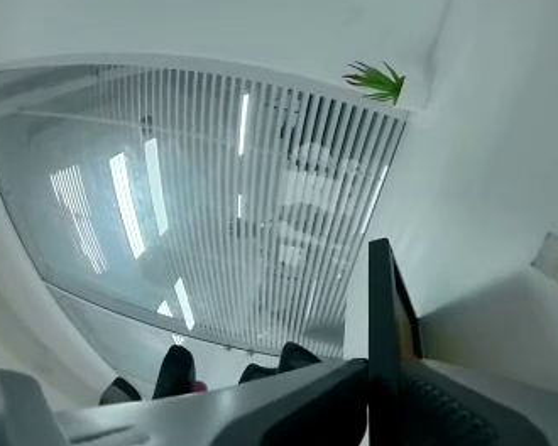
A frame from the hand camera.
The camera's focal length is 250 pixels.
In the depth comparison of the spot at [536, 124] and the spot at [313, 164], the closer one is the spot at [536, 124].
The range from the camera to the spot at [487, 217] is 5.5 in.
For the spot at [430, 34] versus the spot at [212, 144], closer to the camera is the spot at [430, 34].
